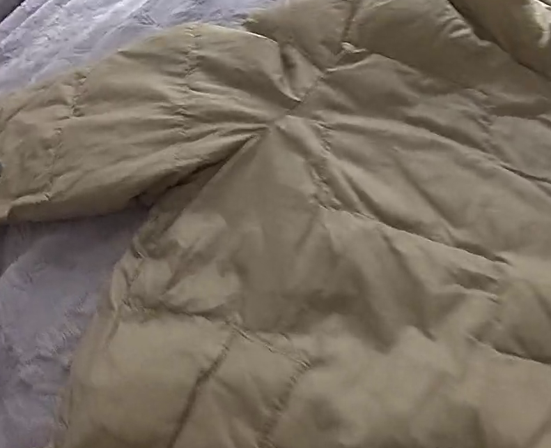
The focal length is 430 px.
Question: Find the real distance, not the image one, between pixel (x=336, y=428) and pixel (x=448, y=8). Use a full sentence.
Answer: The actual distance between pixel (x=336, y=428) and pixel (x=448, y=8) is close to 12.1in.

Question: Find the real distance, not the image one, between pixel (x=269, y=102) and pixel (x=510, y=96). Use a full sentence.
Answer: The actual distance between pixel (x=269, y=102) and pixel (x=510, y=96) is close to 7.0in.

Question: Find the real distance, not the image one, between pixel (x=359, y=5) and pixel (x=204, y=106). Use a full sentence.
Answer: The actual distance between pixel (x=359, y=5) and pixel (x=204, y=106) is close to 5.5in.

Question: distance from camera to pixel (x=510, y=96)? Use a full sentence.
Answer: From the viewpoint of this photo, pixel (x=510, y=96) is 11.0in away.

